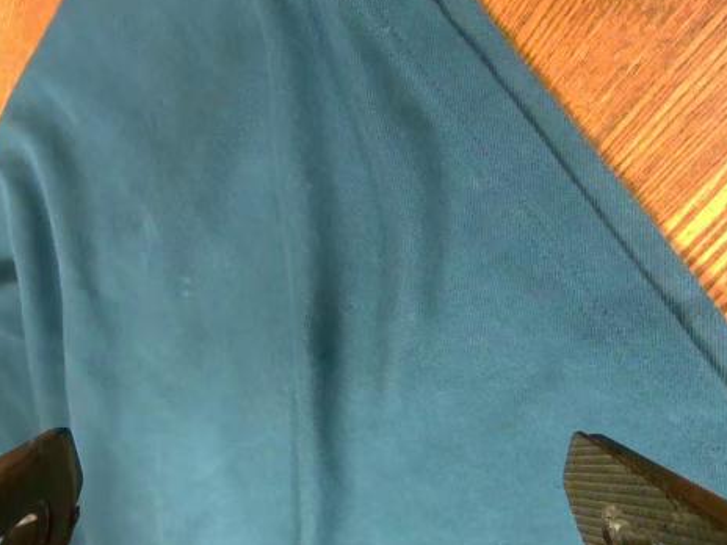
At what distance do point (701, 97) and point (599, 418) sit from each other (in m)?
0.117

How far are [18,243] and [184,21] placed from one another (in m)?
0.177

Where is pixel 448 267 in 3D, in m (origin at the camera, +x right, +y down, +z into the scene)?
(0.034, -0.002, 0.204)

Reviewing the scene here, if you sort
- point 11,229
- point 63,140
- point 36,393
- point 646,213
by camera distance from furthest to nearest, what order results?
point 36,393
point 11,229
point 63,140
point 646,213

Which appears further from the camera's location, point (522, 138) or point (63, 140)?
point (63, 140)

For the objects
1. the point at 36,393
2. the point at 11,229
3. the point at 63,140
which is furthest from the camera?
the point at 36,393

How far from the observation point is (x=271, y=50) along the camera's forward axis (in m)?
0.209

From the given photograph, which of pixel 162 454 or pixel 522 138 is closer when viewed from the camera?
pixel 522 138

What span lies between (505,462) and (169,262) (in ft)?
0.608

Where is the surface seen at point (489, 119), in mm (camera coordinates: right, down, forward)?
(45, -55, 186)

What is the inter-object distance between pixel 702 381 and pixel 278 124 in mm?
188

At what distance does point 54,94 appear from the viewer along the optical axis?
260 millimetres

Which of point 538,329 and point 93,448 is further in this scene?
point 93,448

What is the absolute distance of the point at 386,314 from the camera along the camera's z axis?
0.219 m

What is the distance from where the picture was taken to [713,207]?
0.559ft

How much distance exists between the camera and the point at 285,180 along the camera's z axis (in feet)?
0.728

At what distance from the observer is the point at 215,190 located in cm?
23.7

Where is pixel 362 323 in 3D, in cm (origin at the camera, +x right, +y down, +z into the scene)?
(-0.1, 2.2, 22.4)

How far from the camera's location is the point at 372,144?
0.203 meters

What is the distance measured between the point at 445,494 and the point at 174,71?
229mm

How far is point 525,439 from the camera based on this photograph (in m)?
0.210

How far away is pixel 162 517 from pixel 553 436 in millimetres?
241

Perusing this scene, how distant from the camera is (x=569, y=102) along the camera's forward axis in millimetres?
177
